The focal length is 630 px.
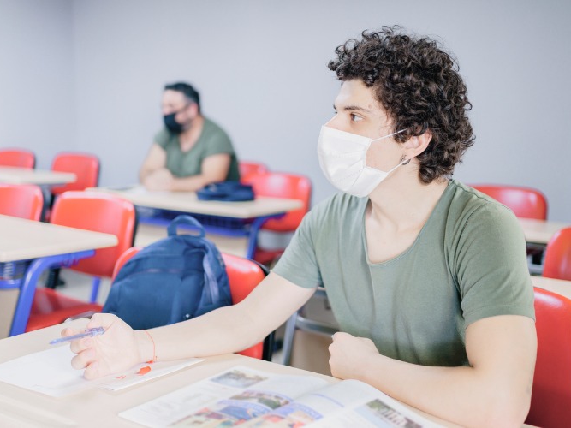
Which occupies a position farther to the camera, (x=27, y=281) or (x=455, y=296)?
(x=27, y=281)

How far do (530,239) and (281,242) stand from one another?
1.71 meters

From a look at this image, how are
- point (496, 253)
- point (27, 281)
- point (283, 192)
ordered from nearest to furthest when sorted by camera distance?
point (496, 253), point (27, 281), point (283, 192)

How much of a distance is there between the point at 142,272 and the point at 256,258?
1785mm

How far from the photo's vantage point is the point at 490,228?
1132 mm

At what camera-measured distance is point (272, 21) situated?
213 inches

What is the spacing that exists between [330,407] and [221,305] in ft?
2.12

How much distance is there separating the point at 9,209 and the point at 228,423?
2290 millimetres

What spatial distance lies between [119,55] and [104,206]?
4.25 m

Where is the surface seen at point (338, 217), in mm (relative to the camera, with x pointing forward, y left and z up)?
(1393, -117, -8)

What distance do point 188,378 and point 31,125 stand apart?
5.76 m

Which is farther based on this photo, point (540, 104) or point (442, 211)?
point (540, 104)

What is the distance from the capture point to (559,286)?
186 centimetres

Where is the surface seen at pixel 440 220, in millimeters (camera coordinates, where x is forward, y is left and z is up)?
(1219, -300, -12)

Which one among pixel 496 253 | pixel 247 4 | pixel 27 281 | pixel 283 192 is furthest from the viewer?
pixel 247 4

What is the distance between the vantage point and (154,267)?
5.37 ft

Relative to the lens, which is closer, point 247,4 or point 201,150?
point 201,150

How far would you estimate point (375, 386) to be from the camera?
1.07m

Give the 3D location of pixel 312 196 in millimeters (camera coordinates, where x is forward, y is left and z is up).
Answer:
(5292, -229, 147)

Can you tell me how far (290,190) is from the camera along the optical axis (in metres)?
3.94

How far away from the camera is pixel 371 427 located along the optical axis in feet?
2.91

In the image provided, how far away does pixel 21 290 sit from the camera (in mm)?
2102

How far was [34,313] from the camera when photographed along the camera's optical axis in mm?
2253
